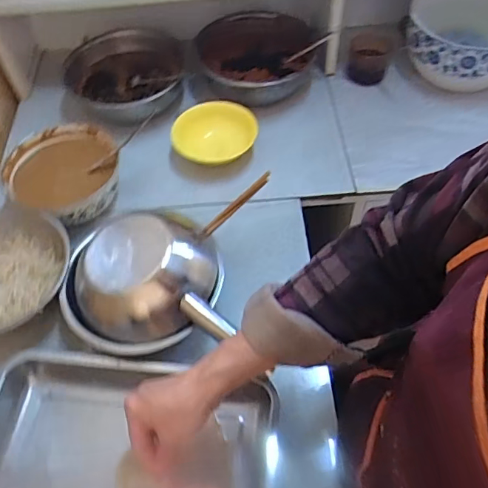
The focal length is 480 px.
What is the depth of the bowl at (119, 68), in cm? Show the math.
Edges: (63, 69), (183, 69)
Real size ~ 25.4 cm
Apparent size = 183 - 63 = 120 px
Distance = focal length * real size / apparent size = 480 * 25.4 / 120 = 101.6 cm
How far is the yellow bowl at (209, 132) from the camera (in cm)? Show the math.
Edges: (170, 133), (258, 132)
Real size ~ 17.1 cm
Apparent size = sqrt((258 - 170)**2 + (133 - 132)**2) = 88 px
Distance = focal length * real size / apparent size = 480 * 17.1 / 88 = 93.3 cm
